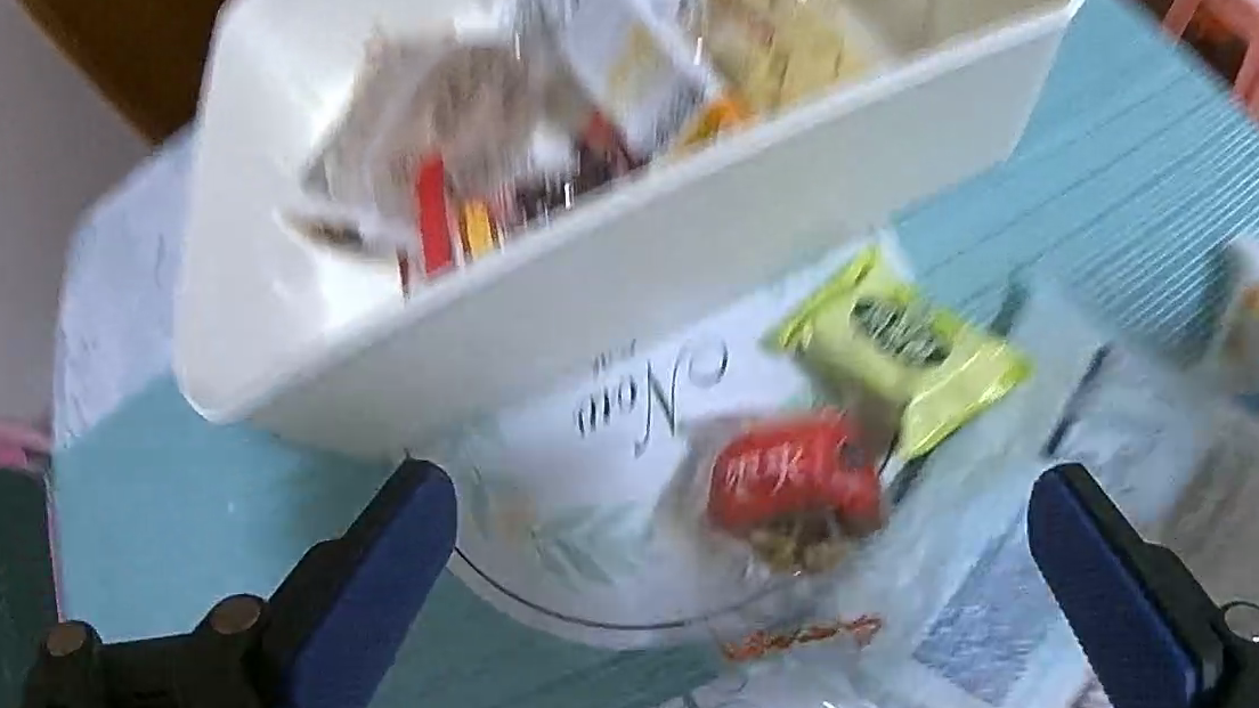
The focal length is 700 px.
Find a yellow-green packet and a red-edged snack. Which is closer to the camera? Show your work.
Yellow-green packet: at (866, 330), depth ≈ 22.3 cm
Red-edged snack: at (796, 474), depth ≈ 18.4 cm
Comparison: 18.4 < 22.3
Answer: red-edged snack
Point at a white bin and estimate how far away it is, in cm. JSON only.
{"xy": [416, 356], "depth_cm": 18.0}
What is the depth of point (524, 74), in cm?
27.1
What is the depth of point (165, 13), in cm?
100.0
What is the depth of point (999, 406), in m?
0.198
